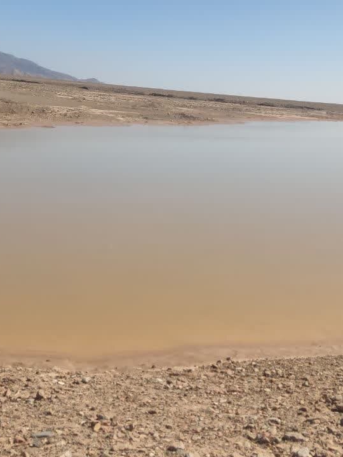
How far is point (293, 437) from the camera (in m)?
3.463
